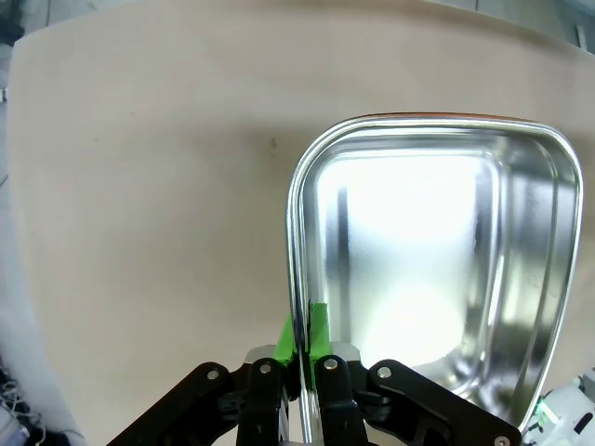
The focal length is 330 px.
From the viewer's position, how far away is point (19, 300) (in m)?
0.305

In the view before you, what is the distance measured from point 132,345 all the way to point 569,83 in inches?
26.61

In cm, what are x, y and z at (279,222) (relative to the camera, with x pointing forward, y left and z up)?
(33.1, 2.5, 1.8)

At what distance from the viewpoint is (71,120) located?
27.6 centimetres

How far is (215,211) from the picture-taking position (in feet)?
1.049

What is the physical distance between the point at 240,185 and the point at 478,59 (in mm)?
308

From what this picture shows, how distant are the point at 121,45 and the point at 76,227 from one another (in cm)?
19.7

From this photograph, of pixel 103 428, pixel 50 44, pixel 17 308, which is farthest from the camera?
pixel 103 428

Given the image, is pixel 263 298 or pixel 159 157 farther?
pixel 263 298

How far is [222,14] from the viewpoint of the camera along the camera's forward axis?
275 mm

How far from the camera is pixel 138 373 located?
1.139ft

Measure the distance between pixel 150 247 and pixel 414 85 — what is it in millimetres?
322

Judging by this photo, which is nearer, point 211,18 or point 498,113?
point 211,18

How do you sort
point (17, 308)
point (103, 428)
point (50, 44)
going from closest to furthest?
point (50, 44) < point (17, 308) < point (103, 428)

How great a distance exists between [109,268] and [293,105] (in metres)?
0.255

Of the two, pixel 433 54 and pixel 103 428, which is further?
pixel 103 428

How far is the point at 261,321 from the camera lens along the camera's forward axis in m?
0.352

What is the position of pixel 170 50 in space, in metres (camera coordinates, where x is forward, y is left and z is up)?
(0.277, 0.132, 0.187)

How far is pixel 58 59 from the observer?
0.256 m

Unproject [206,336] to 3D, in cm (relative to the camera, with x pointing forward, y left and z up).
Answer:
(34.8, 10.7, -10.6)

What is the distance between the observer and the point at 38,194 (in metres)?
0.286

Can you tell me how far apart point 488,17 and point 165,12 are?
37.2cm

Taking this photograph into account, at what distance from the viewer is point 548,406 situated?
59.6 centimetres
